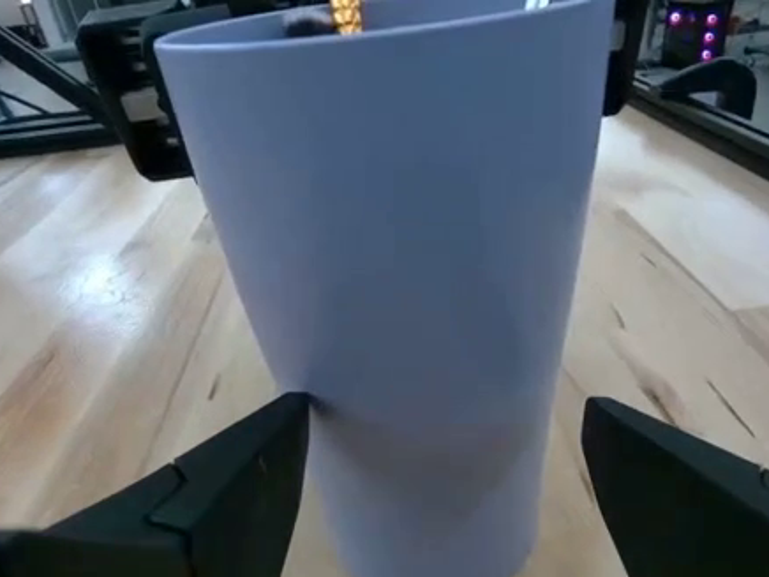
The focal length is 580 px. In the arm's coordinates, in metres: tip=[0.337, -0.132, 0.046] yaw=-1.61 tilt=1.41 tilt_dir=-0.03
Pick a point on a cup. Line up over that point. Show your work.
Cup: at (394, 265)
Where the gripper would land: (451, 461)
Offset right in the picture ≈ -0.007 m
Offset up in the picture ≈ -0.009 m (measured parallel to the ground, though from here the point appears above the landing spot)
Picture right, in the arm's axes = (cos(yaw), sin(yaw)) = (cos(-1.61), sin(-1.61)) = (-0.039, -0.999)
Picture up, in the arm's axes = (-sin(yaw), cos(yaw)) = (0.999, -0.039)
Move = offset right · picture right + offset up · picture up = -0.007 · (-0.039, -0.999) + (-0.009) · (0.999, -0.039) = (-0.009, 0.007) m
Target = tip + move = (0.337, -0.132) + (-0.009, 0.007) = (0.328, -0.125) m
Distance to move = √((-0.009)² + 0.007²) = 0.011 m
Lined up before moving (within 0.02 m)? 0.011 < 0.02, so yes
